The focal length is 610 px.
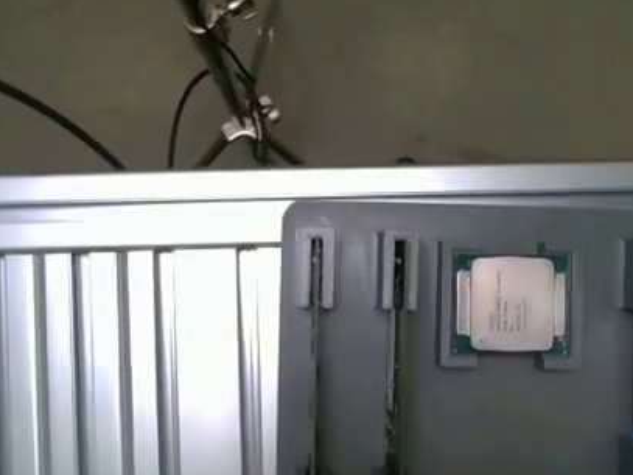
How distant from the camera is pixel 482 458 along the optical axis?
277 millimetres

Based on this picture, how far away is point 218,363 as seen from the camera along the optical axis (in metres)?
0.292

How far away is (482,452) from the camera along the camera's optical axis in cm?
27.7

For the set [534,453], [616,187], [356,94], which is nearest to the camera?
[534,453]

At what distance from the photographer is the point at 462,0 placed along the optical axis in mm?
1200

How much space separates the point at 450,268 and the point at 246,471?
0.137 meters

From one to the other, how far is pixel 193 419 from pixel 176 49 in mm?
1026

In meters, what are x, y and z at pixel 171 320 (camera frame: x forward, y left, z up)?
(0.295, 0.070, -0.040)

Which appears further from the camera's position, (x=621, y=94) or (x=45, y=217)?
(x=621, y=94)

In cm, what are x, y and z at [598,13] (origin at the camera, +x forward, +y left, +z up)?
(120.1, -53.6, 42.4)

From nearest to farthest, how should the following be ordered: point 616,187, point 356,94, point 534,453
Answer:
point 534,453
point 616,187
point 356,94

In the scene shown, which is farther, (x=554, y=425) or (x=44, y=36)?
(x=44, y=36)

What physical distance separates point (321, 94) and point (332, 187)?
904 millimetres

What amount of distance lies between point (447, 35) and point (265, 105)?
552 millimetres

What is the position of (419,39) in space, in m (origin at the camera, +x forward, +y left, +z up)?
(1.187, -0.193, 0.368)

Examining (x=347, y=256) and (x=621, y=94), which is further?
(x=621, y=94)

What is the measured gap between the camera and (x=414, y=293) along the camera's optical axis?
262mm

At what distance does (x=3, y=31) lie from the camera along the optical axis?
1198 mm

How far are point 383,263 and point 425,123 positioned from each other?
0.939m

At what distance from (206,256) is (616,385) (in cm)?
20.5

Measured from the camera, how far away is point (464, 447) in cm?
27.7

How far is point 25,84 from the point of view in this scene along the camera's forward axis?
1184 millimetres

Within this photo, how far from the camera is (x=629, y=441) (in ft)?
0.890
